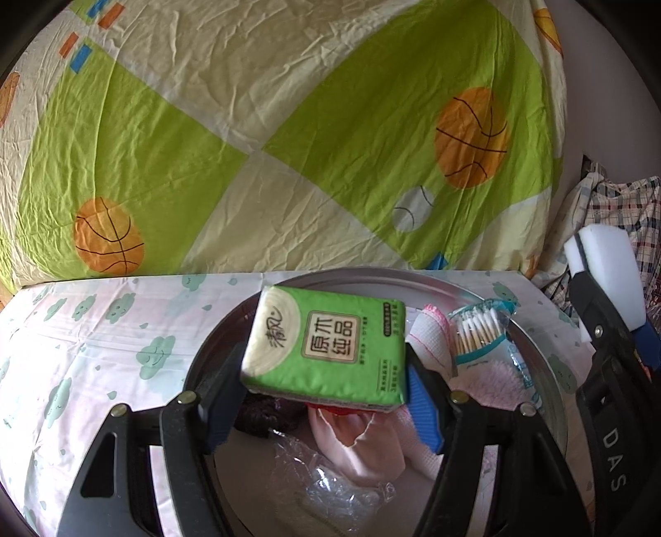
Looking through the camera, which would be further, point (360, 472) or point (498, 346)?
point (498, 346)

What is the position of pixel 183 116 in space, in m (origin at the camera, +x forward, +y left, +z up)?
(0.206, 0.157, 0.186)

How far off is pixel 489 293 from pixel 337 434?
1.094 feet

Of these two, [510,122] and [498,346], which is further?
[510,122]

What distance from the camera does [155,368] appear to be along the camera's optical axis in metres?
0.21

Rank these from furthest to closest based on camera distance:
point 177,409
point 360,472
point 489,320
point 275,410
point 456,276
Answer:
point 456,276, point 489,320, point 275,410, point 360,472, point 177,409

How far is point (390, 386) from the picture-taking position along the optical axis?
0.09 m

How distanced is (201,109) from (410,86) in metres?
0.25

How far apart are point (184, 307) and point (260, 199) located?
17.1 centimetres

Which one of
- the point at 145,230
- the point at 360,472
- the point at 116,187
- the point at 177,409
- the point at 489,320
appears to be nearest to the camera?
the point at 177,409

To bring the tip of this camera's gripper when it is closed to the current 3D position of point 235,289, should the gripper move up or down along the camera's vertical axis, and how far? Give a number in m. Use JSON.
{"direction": "up", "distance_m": 0.025}

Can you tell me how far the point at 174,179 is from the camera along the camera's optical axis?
0.826ft

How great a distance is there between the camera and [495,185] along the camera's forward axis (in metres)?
0.31

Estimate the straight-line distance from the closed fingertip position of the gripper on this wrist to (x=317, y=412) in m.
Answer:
0.05

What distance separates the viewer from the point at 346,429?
0.14 metres

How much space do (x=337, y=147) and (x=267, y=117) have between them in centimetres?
9.3

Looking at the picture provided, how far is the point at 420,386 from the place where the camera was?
0.08m

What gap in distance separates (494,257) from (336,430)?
422 millimetres

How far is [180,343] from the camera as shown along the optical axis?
23.9 centimetres

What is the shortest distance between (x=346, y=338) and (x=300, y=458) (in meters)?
0.09

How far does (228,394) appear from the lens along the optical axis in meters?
0.08

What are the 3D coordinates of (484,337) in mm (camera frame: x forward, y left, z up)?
(172, -131, -45)

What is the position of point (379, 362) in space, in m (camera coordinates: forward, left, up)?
(0.095, -0.022, -0.032)

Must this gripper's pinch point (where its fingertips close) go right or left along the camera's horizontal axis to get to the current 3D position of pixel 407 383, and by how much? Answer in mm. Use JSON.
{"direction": "right", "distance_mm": 35}

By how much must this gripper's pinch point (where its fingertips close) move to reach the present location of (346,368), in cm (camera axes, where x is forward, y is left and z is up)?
(-3.7, -0.9, 0.1)

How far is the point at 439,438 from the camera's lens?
0.204ft

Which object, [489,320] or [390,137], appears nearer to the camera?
[489,320]
